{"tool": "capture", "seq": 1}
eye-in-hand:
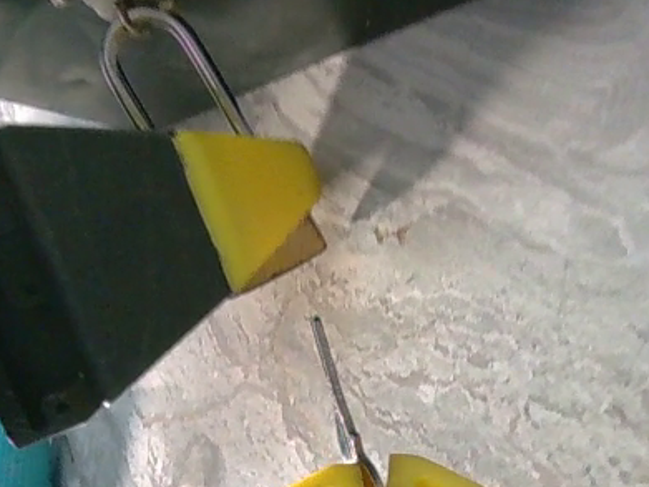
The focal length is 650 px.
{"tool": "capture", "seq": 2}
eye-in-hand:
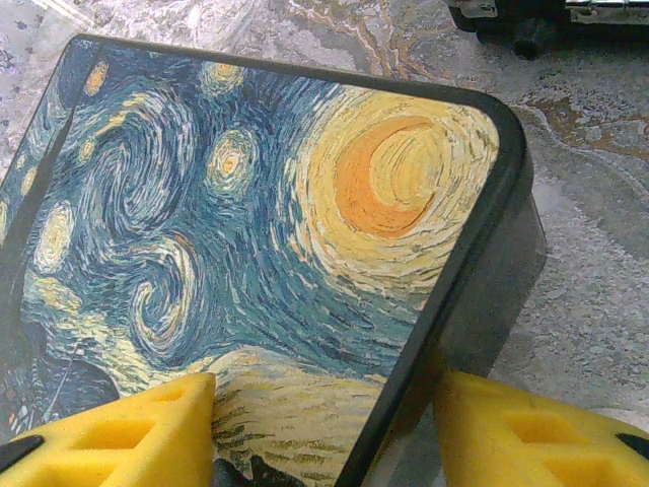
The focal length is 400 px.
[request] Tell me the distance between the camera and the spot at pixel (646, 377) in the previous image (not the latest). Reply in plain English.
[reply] About 4.3 inches.
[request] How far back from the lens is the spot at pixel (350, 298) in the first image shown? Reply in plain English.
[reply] About 6.7 inches.
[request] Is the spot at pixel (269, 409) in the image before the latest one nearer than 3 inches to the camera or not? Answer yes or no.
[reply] no
